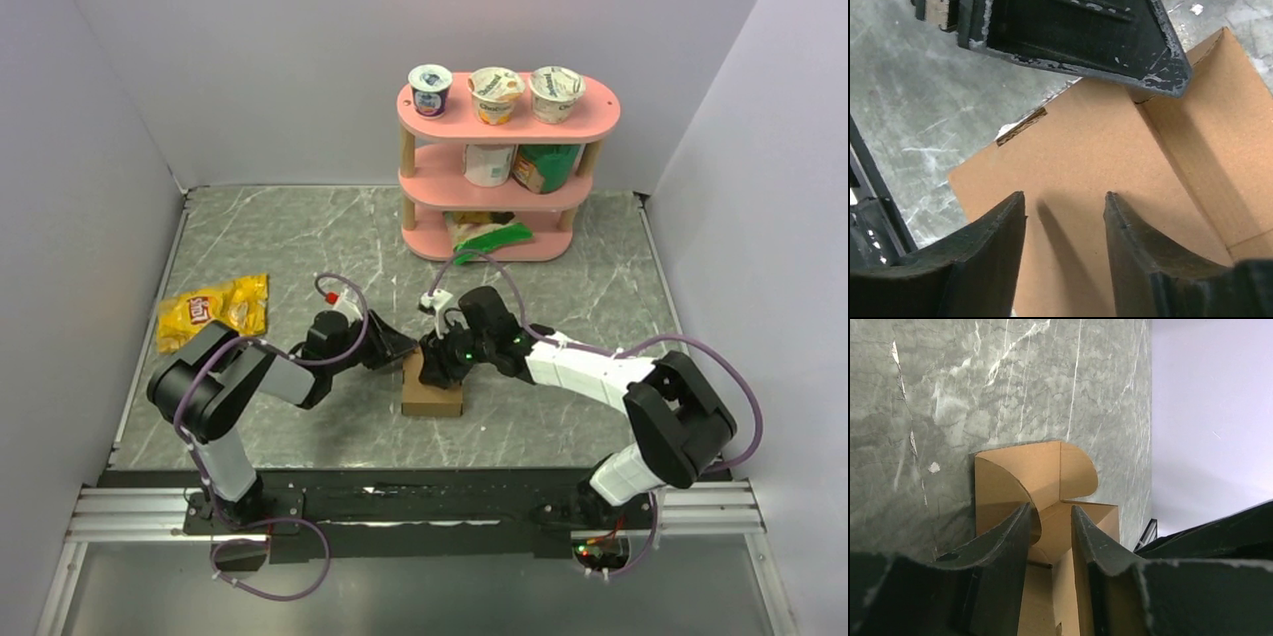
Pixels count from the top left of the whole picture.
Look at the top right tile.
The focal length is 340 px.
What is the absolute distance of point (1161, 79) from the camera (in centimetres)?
12.9

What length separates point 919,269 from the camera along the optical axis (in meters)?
0.07

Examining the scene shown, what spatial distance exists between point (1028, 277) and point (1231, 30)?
0.553 ft

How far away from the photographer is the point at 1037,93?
225 millimetres

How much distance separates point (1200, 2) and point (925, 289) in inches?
7.80

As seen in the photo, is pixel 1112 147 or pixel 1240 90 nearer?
pixel 1112 147

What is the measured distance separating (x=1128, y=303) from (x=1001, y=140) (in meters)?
0.10

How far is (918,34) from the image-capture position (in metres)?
0.26

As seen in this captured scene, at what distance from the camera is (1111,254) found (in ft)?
0.42

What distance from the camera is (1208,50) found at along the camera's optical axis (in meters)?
0.19

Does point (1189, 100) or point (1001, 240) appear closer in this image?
point (1001, 240)

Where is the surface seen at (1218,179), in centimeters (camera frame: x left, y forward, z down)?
(-8.9, 18.8, 1.2)

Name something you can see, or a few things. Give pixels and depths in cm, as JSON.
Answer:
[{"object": "flat panel", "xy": [1087, 169], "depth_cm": 15.1}]

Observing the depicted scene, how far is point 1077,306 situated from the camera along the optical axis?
6.04 inches

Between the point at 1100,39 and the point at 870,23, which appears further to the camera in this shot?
the point at 870,23

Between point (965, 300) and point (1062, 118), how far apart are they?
0.315ft

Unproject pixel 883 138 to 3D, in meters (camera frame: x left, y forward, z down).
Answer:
(0.141, 0.276, -0.016)

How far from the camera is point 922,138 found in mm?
261
